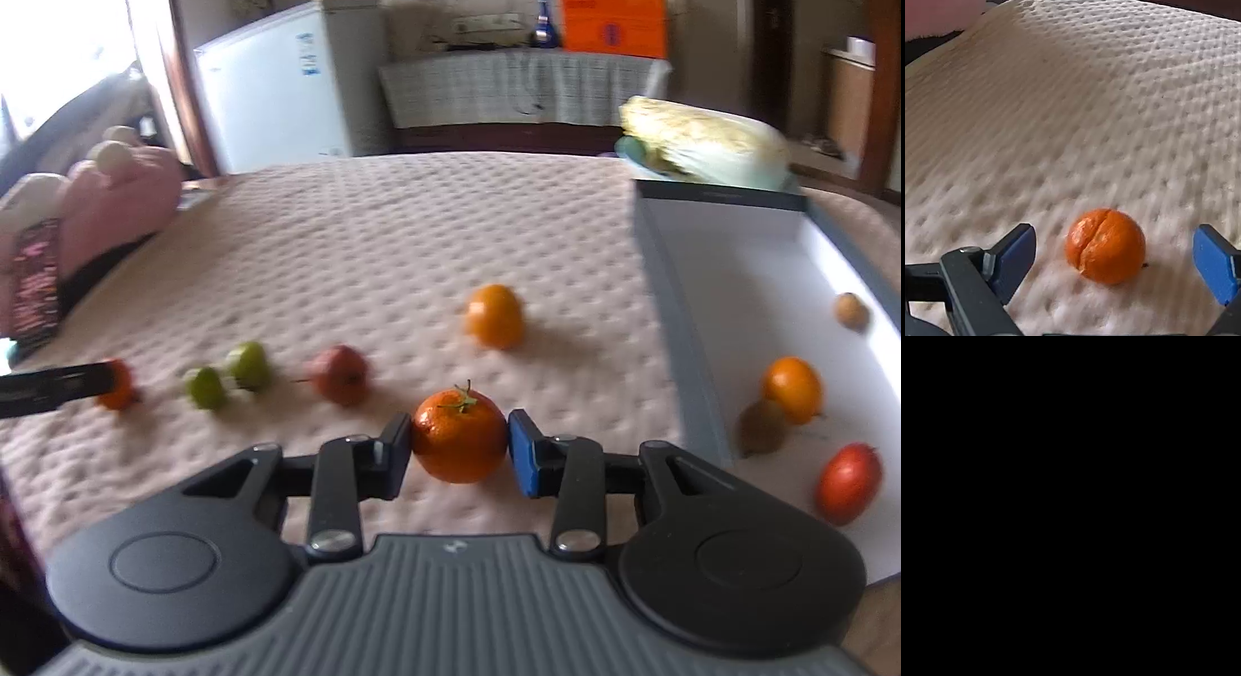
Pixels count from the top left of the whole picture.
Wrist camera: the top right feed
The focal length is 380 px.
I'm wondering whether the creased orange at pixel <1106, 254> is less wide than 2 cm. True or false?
false
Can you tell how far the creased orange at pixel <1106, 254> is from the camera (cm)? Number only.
17.3
